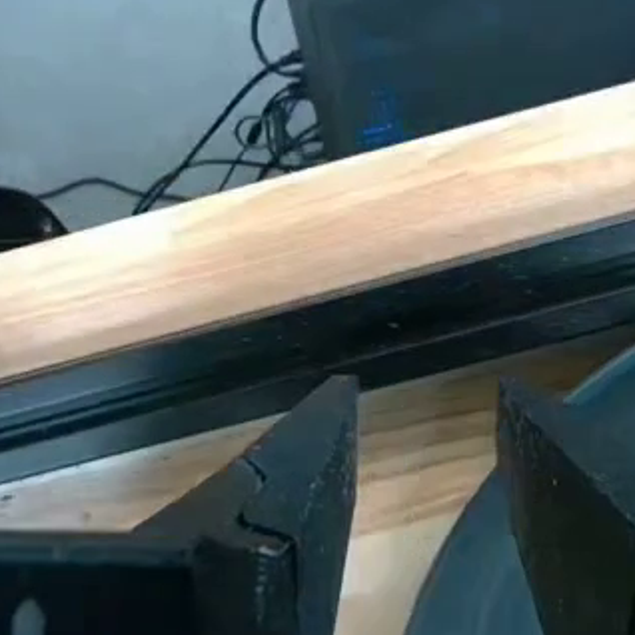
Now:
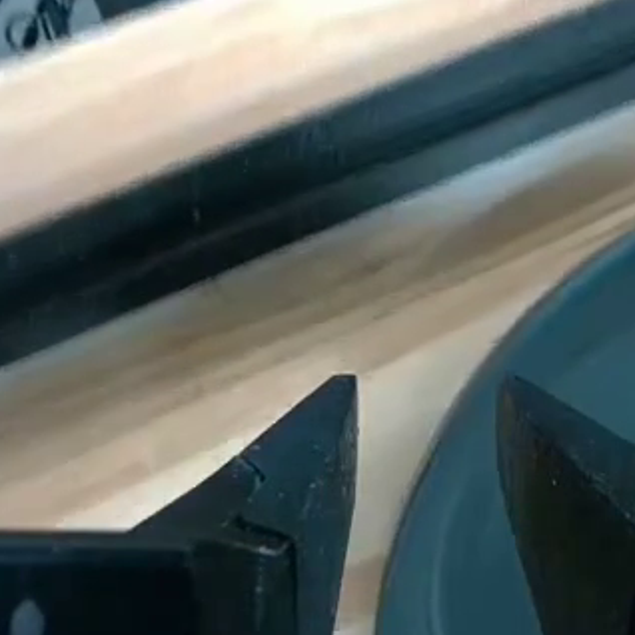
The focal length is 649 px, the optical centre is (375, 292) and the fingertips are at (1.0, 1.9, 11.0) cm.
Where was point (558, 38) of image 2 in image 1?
out of view
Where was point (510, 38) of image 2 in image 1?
out of view
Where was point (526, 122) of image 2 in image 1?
out of view
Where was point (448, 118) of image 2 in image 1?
out of view
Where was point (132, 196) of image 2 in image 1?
[345, 300]
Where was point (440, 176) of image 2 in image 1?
[627, 316]
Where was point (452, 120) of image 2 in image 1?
out of view
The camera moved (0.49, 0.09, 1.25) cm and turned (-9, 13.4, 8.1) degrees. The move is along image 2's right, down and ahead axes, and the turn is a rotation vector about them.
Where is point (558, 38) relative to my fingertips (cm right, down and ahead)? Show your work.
Match in image 1: out of view, so can't triangulate
Depth ≈ 11.6 cm
Right of the camera = (x - centre x) · depth / focal length = (558 - 375) · 11.6 / 649 = 3.3 cm
Down from the camera = (y - centre y) · depth / focal length = (38 - 292) · 11.6 / 649 = -4.5 cm
Offset = (right, down, depth) - fingertips = (3.3, -4.5, 11.6) - (1.0, 1.9, 11.0) = (2.3, -6.4, 0.6) cm
Is that point where the fingertips would close? no
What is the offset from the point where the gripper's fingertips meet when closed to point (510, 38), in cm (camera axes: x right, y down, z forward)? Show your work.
Match in image 1: out of view, so can't triangulate
Depth ≈ 11.4 cm
Right of the camera = (x - centre x) · depth / focal length = (510 - 375) · 11.4 / 649 = 2.4 cm
Down from the camera = (y - centre y) · depth / focal length = (38 - 292) · 11.4 / 649 = -4.5 cm
Offset = (right, down, depth) - fingertips = (2.4, -4.5, 11.4) - (1.0, 1.9, 11.0) = (1.4, -6.4, 0.4) cm
Is that point where the fingertips would close? no
